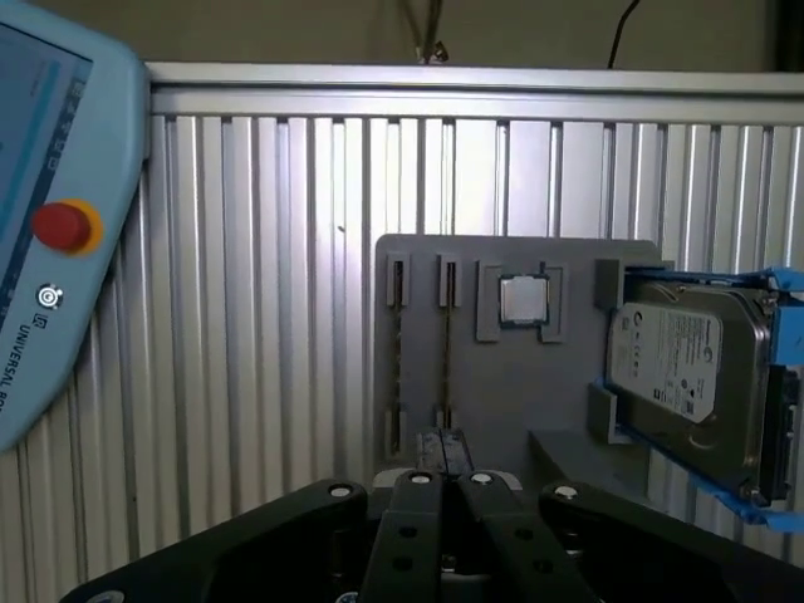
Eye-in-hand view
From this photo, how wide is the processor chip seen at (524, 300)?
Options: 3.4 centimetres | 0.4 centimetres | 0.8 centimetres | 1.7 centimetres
3.4 centimetres
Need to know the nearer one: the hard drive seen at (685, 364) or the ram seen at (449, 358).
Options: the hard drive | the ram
the hard drive
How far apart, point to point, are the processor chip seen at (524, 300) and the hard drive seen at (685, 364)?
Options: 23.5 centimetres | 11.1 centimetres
11.1 centimetres
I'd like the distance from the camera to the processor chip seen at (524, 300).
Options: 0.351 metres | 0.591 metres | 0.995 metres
0.351 metres
